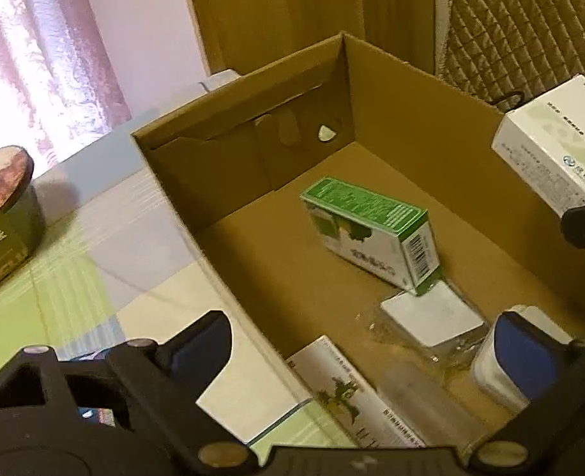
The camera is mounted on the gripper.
- the surface at column 442, row 23 distance from viewpoint: 86.6 cm
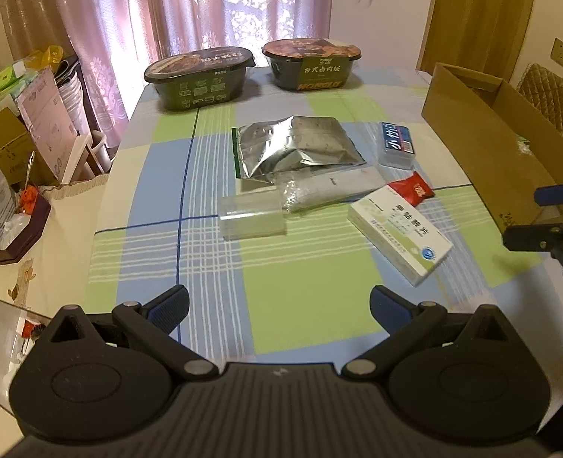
- the surface at column 140, row 278 distance from viewpoint: 27.9 cm
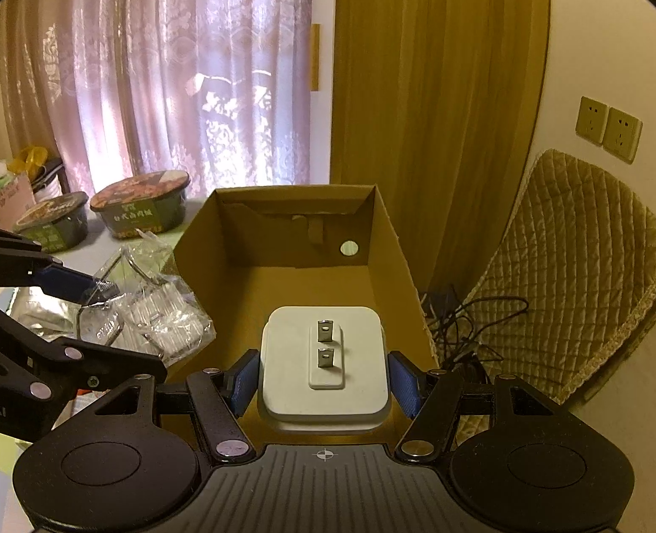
- the surface at column 343, row 14 distance from viewpoint: 45.2 cm
